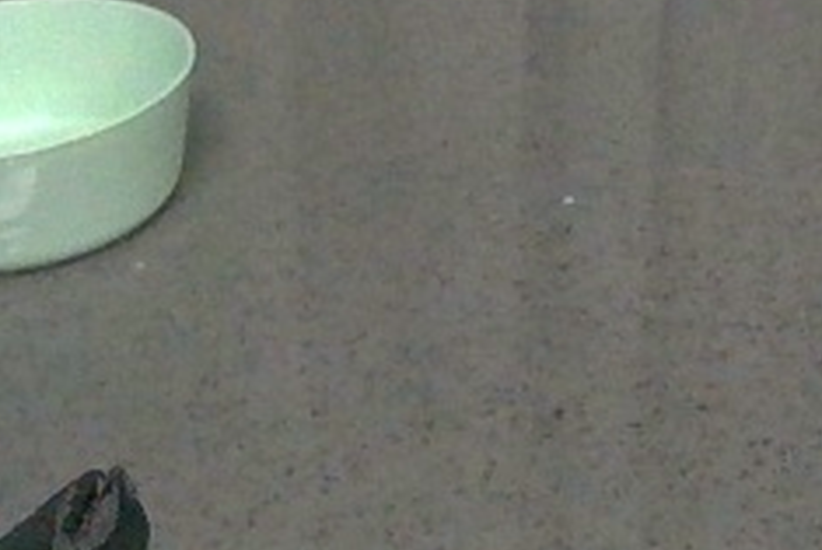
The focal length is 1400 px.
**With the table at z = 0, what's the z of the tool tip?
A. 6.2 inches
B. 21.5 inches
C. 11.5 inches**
A.

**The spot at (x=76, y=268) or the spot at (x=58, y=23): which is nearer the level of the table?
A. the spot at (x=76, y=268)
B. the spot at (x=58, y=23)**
A.

